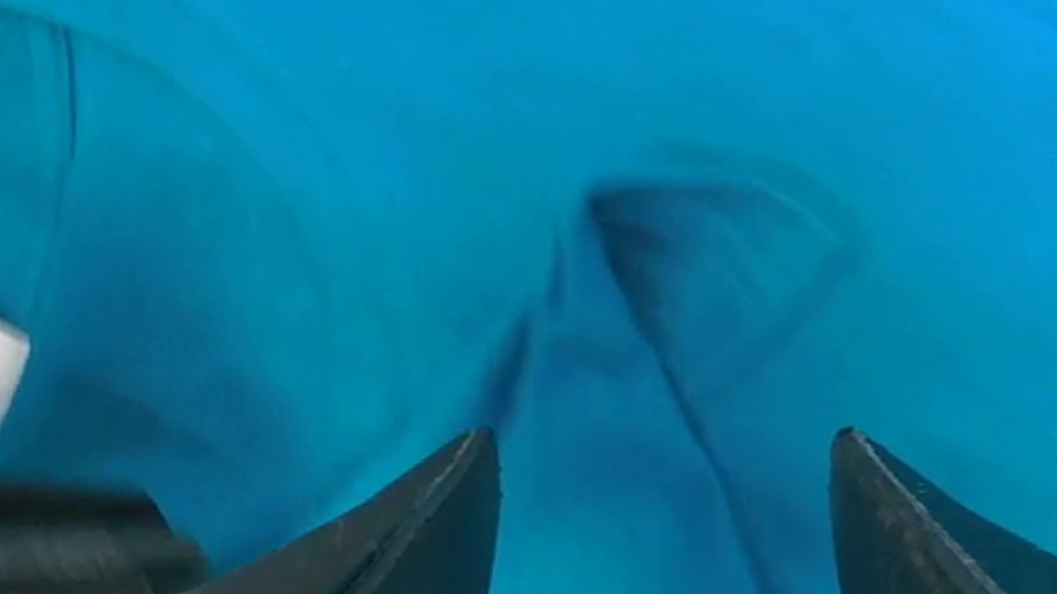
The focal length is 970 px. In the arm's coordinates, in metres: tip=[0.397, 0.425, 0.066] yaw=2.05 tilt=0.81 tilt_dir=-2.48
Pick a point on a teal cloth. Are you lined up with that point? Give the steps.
Teal cloth: at (668, 104)
Going straight down, the gripper lands at: (707, 411)
Gap right in the picture ≈ -0.007 m
Gap up in the picture ≈ 0.059 m
Picture right, in the arm's axes = (cos(yaw), sin(yaw)) = (cos(2.05), sin(2.05)) = (-0.461, 0.887)
Picture up, in the arm's axes = (-sin(yaw), cos(yaw)) = (-0.887, -0.461)
Move = gap right · picture right + gap up · picture up = -0.007 · (-0.461, 0.887) + 0.059 · (-0.887, -0.461) = (-0.049, -0.033) m
Goal = tip + move = (0.397, 0.425) + (-0.049, -0.033) = (0.348, 0.392) m
Distance to move = √((-0.049)² + (-0.033)²) = 0.059 m
Lined up (within 0.02 m)? 0.059 ≥ 0.02, so no
